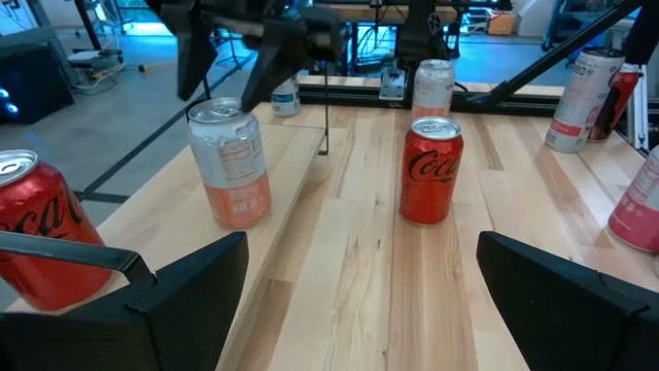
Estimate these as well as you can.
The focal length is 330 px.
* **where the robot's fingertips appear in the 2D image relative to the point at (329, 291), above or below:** Above.
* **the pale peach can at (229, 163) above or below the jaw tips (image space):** Above.
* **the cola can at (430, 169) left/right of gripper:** Right.
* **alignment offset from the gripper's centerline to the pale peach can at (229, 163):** 108 mm left, then 28 mm down.
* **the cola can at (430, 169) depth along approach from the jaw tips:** 252 mm.
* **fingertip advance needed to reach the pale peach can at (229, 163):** 203 mm.
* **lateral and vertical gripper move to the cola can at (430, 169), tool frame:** 96 mm right, then 49 mm down.
